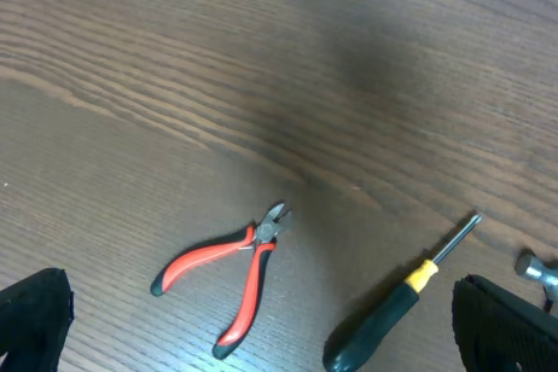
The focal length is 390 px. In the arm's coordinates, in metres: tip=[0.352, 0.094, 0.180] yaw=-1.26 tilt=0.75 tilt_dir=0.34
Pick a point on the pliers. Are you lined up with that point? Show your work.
Pliers: at (256, 237)
Spot straight below the gripper: (269, 280)
Gap right in the picture ~ -0.009 m
Gap up in the picture ~ 0.029 m
Picture right, in the arm's axes = (cos(yaw), sin(yaw)) = (cos(-1.26), sin(-1.26)) = (0.306, -0.952)
Picture up, in the arm's axes = (-sin(yaw), cos(yaw)) = (0.952, 0.306)
Move = gap right * picture right + gap up * picture up = -0.009 * (0.306, -0.952) + 0.029 * (0.952, 0.306) = (0.025, 0.017) m
New position = tip + move = (0.352, 0.094) + (0.025, 0.017) = (0.377, 0.111) m
Distance to move = sqrt(0.025**2 + 0.017**2) = 0.030 m
Lined up (within 0.02 m)? 0.030 >= 0.02, so no
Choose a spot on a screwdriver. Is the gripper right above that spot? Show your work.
Screwdriver: at (394, 309)
Spot straight below the gripper: (269, 280)
Gap right in the picture ~ 0.082 m
Gap up in the picture ~ -0.018 m
Picture right, in the arm's axes = (cos(yaw), sin(yaw)) = (cos(-1.26), sin(-1.26)) = (0.306, -0.952)
Picture up, in the arm's axes = (-sin(yaw), cos(yaw)) = (0.952, 0.306)
Move = gap right * picture right + gap up * picture up = 0.082 * (0.306, -0.952) + (-0.018) * (0.952, 0.306) = (0.008, -0.084) m
New position = tip + move = (0.352, 0.094) + (0.008, -0.084) = (0.360, 0.010) m
Distance to move = sqrt(0.008**2 + (-0.084)**2) = 0.084 m
Lined up (within 0.02 m)? 0.084 >= 0.02, so no
